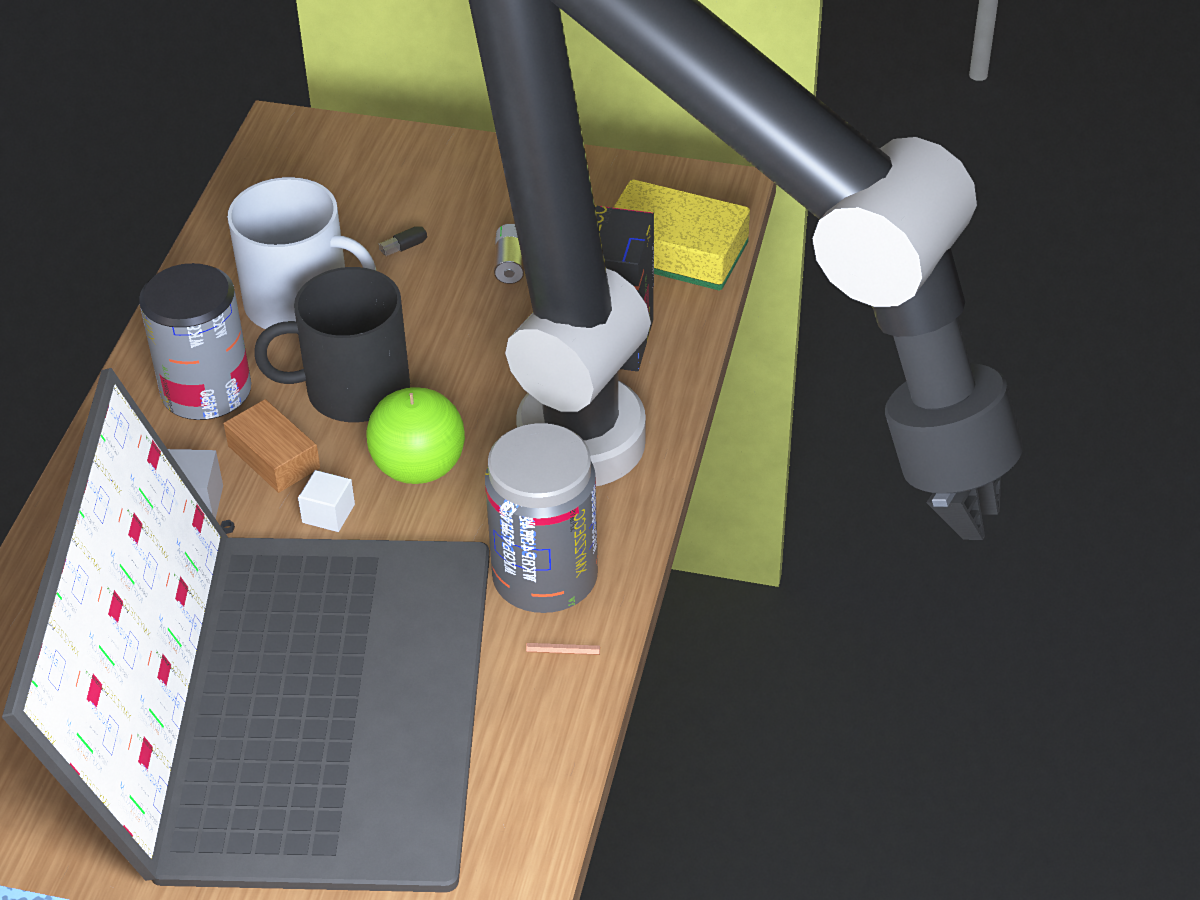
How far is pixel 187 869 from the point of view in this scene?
55.56 inches

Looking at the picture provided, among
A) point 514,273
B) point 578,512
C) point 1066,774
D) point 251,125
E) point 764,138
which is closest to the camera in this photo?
point 764,138

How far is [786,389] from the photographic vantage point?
234.5 cm

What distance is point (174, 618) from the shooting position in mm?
1508

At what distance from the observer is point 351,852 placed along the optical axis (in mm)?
1419

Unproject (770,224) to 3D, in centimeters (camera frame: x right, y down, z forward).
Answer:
(17.5, -23.1, 218.5)

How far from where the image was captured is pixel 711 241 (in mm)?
1809

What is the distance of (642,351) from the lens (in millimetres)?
1759

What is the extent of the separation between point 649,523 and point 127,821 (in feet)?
1.526

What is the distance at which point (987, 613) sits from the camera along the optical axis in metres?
2.549

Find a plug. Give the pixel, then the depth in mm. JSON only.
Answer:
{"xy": [403, 240], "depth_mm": 1856}

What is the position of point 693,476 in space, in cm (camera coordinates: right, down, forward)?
(7.4, 2.1, 168.7)

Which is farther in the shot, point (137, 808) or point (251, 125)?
point (251, 125)

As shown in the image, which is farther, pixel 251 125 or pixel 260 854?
pixel 251 125

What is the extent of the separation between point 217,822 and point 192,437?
0.384 meters

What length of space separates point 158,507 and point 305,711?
0.180 meters

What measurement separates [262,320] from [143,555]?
360 mm

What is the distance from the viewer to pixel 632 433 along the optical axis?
1.656 m

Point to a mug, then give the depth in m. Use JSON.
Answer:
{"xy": [349, 361], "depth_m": 1.669}
